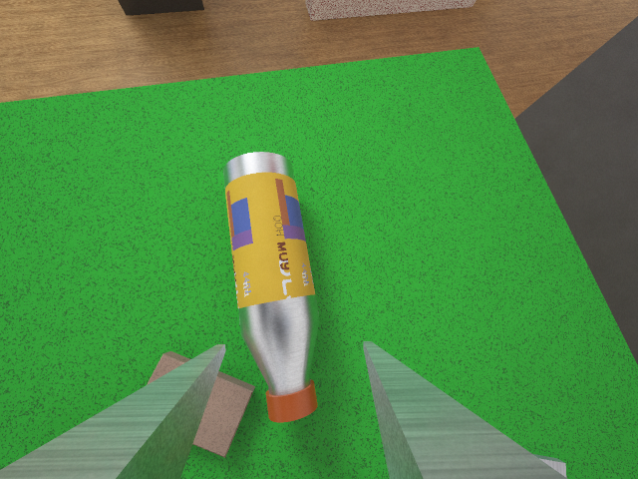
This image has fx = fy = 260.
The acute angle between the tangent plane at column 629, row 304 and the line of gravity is 0°.
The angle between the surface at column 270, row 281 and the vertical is 86°.
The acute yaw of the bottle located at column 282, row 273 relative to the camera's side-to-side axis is 79°.
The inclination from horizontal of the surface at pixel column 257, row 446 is 0°.
